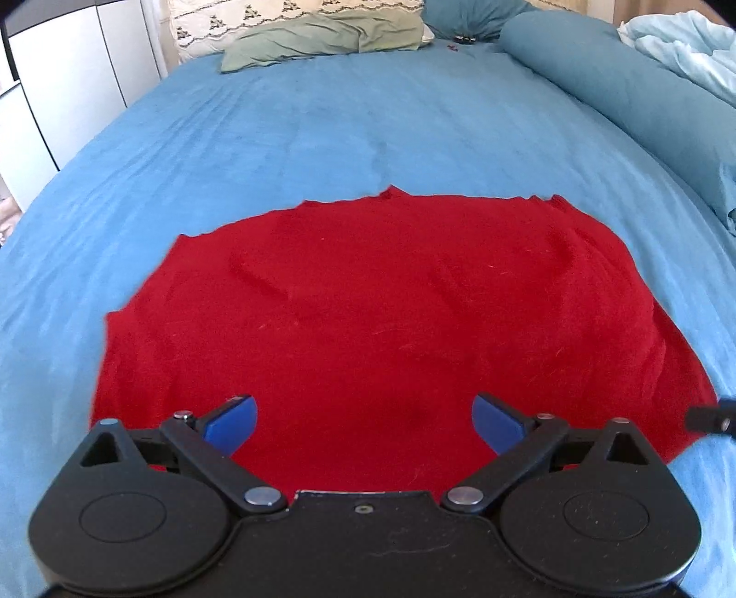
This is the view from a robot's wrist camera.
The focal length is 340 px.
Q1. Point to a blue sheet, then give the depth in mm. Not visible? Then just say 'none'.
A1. (321, 129), 391 mm

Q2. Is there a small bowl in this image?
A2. nope

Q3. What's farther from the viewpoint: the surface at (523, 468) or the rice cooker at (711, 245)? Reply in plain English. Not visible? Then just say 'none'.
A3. none

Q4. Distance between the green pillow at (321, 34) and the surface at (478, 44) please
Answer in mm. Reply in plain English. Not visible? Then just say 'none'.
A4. Estimated: 507 mm.

